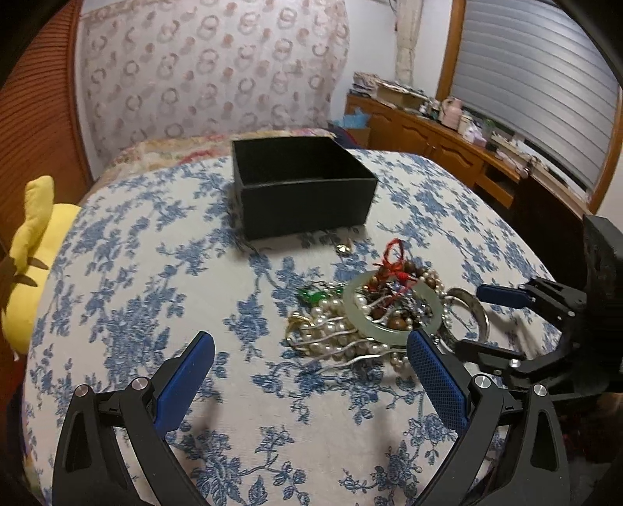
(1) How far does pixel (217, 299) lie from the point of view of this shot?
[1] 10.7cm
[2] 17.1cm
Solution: [2]
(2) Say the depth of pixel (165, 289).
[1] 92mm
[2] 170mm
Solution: [2]
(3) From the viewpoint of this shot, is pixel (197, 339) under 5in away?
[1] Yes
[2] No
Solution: [1]
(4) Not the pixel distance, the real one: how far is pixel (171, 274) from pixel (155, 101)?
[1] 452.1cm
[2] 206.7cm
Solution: [2]
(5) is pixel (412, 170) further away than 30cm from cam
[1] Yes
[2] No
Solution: [1]
